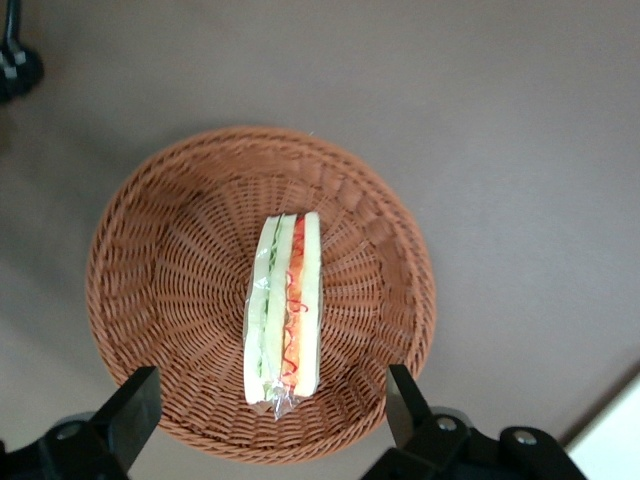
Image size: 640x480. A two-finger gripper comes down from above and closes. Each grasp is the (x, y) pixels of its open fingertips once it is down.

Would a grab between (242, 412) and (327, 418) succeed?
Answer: No

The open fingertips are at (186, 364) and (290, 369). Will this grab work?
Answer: No

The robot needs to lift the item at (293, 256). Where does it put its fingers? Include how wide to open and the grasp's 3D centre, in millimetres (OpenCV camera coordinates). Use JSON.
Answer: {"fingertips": [[232, 308], [335, 310]], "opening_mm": 77, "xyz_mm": [-29, 47, 285]}

